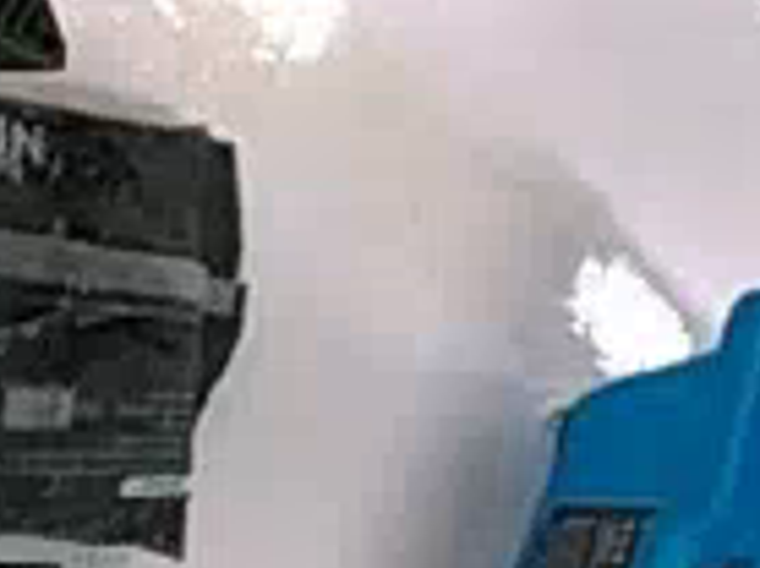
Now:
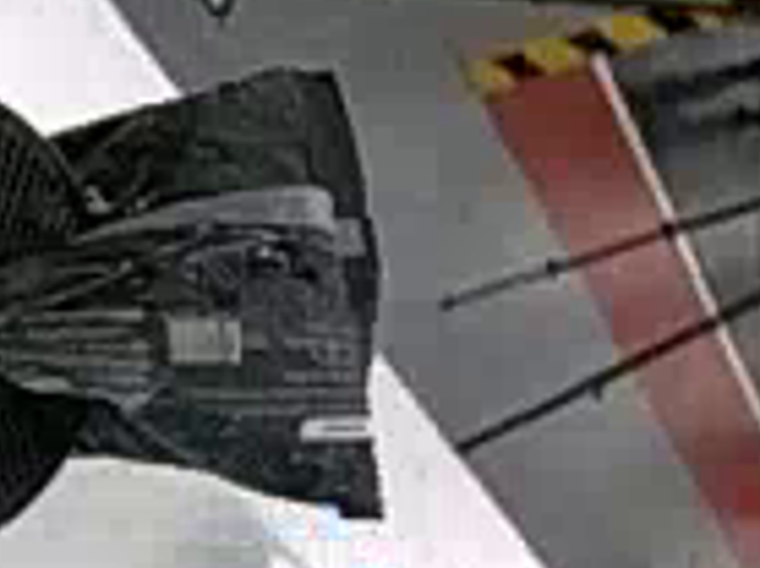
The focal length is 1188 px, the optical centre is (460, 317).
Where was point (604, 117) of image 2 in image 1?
out of view
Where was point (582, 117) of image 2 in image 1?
out of view
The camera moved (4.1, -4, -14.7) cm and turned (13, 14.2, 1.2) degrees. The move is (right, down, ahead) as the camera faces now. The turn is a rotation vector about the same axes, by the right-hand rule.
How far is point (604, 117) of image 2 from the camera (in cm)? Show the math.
Match in image 1: out of view, so can't triangulate
Estimated depth ≈ 368.2 cm
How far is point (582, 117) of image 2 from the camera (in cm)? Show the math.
Match in image 1: out of view, so can't triangulate
Estimated depth ≈ 351.0 cm
